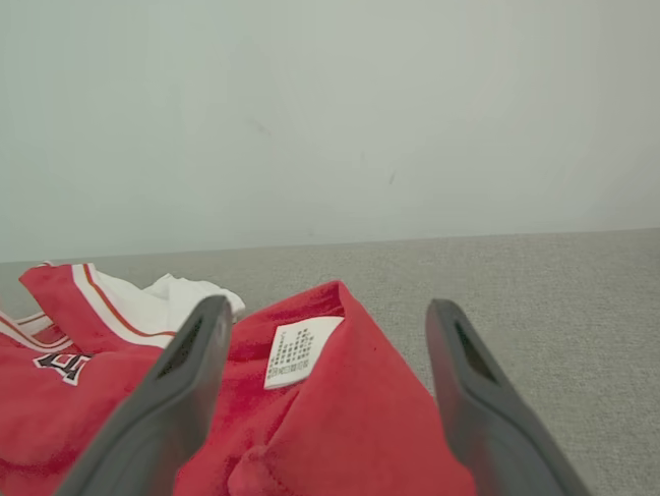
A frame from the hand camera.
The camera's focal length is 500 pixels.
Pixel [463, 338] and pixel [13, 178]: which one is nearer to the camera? Pixel [463, 338]
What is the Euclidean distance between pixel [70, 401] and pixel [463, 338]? About 20.1cm
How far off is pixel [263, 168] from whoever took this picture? About 65.3cm
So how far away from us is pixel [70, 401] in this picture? About 22.7cm
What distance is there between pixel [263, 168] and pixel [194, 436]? About 58.6cm
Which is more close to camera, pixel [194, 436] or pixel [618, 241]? Pixel [194, 436]
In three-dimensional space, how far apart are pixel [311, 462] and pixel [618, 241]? About 34.6cm
